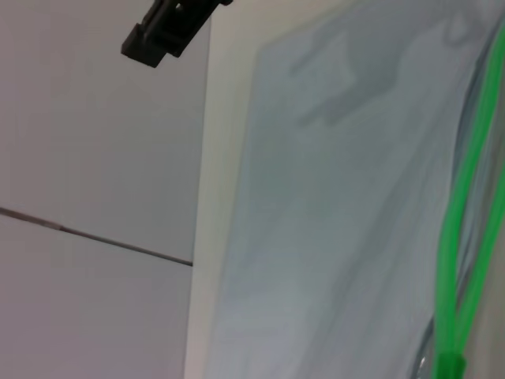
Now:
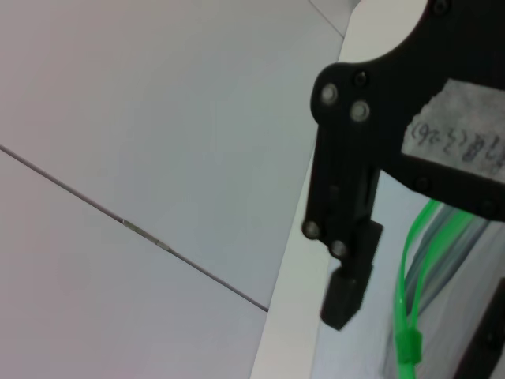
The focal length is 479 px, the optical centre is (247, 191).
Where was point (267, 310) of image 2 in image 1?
[191, 265]
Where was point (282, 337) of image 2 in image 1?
[211, 288]
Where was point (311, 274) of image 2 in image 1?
[228, 217]
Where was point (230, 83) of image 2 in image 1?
[92, 23]
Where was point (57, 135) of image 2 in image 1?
out of view
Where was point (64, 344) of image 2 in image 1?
out of view
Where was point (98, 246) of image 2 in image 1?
out of view
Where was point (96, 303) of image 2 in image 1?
out of view
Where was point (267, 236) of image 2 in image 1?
[175, 187]
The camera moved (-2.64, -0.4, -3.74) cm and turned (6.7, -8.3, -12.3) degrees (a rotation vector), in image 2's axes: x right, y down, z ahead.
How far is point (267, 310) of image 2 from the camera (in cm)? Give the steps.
Match in image 1: (191, 265)
Lens distortion: small
With the camera's turn undone = (191, 265) rotated by (-6.7, 8.3, 12.3) degrees = (239, 316)
Disparity in x = 239 - 267 = -28 px
Pixels from centre = 239 - 247 = -8 px
Depth = (focal length * move right - pixels from centre * move ahead) / disparity = (479 * (-2.64) - (-8) * (-3.74)) / (-28) = (-1264.56 - 29.92) / (-28) = -1294.48 / (-28) = 46.2 cm
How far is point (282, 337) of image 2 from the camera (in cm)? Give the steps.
Match in image 1: (211, 288)
Lens distortion: small
With the camera's turn undone = (211, 288) rotated by (-6.7, 8.3, 12.3) degrees = (253, 344)
Disparity in x = 253 - 282 = -29 px
Pixels from centre = 253 - 247 = 6 px
Depth = (focal length * move right - pixels from centre * move ahead) / disparity = (479 * (-2.64) - 6 * (-3.74)) / (-29) = (-1264.56 - (-22.44)) / (-29) = -1242.12 / (-29) = 42.8 cm
